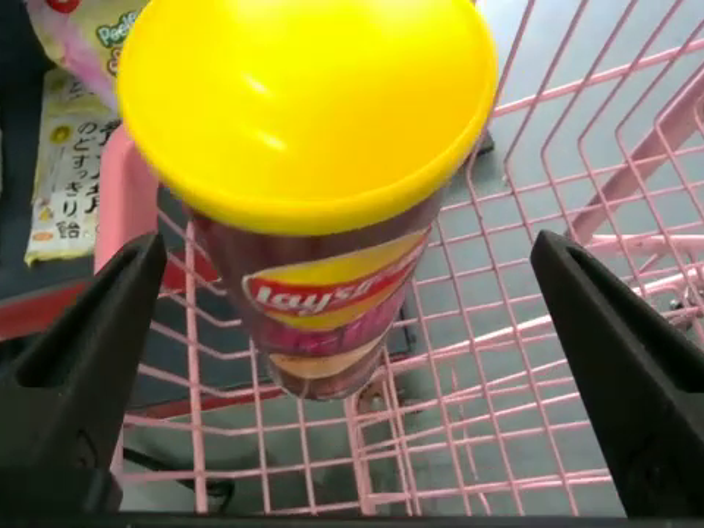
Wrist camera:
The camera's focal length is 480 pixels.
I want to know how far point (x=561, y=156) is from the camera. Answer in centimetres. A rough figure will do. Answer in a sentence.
Seen from the camera, point (x=561, y=156) lies at a depth of 97cm.
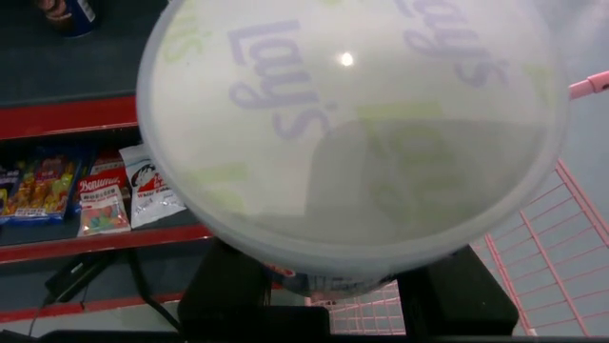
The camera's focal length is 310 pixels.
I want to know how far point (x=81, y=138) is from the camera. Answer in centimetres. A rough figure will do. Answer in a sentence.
Seen from the camera, point (x=81, y=138) lies at a depth of 88cm.
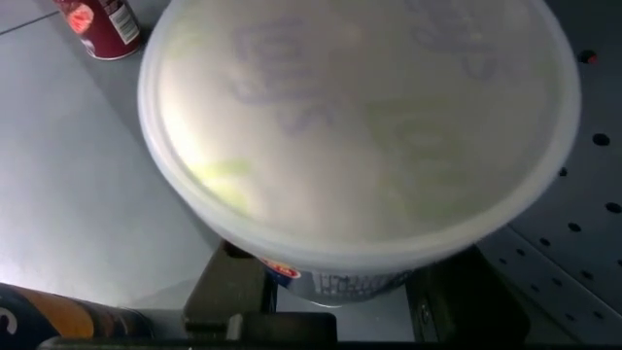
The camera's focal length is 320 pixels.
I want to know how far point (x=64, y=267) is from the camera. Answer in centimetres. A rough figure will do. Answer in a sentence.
Seen from the camera, point (x=64, y=267) lies at a depth of 24cm.
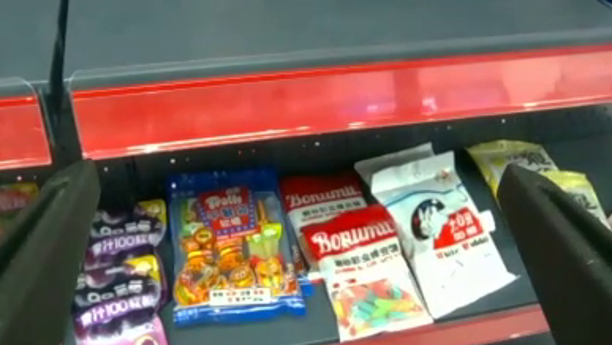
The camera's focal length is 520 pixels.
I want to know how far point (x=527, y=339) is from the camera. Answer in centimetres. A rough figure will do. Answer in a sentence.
Seen from the camera, point (x=527, y=339) lies at a depth of 108cm.
